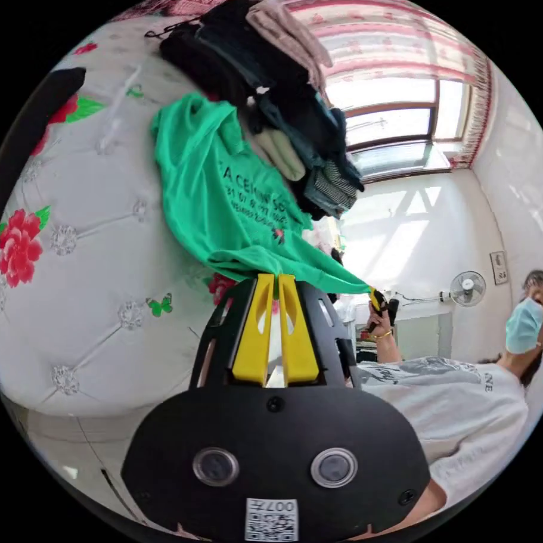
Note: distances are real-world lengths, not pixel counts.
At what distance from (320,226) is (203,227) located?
1186 millimetres

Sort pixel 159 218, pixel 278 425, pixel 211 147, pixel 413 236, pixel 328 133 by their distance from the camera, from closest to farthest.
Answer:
pixel 278 425
pixel 159 218
pixel 211 147
pixel 328 133
pixel 413 236

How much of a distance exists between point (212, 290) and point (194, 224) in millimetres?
122

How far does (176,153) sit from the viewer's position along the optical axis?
22.3 centimetres

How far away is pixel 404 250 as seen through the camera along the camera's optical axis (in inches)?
71.32

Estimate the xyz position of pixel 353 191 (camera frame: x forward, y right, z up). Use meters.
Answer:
(0.736, 0.412, 0.413)

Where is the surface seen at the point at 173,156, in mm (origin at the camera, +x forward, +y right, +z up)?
(222, -171, 199)

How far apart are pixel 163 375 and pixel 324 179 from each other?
86.1cm

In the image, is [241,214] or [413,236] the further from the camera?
[413,236]

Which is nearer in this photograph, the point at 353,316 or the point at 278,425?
the point at 278,425

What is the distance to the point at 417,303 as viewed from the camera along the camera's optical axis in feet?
5.312

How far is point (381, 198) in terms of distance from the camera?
2.013 meters

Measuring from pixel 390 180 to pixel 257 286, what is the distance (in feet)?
8.963

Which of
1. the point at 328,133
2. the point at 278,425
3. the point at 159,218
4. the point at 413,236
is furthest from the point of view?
the point at 413,236

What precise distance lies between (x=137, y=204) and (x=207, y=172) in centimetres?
16.4

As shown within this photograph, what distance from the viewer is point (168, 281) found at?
22.3cm

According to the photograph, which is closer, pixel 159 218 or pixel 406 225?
pixel 159 218

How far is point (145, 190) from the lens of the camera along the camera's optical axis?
196 mm

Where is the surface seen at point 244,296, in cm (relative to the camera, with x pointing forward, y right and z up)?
(9.8, -1.6, -1.5)

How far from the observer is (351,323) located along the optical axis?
6.319 feet

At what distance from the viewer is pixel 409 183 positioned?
5.777ft

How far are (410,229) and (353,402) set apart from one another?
8.641 feet

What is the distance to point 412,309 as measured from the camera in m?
1.648
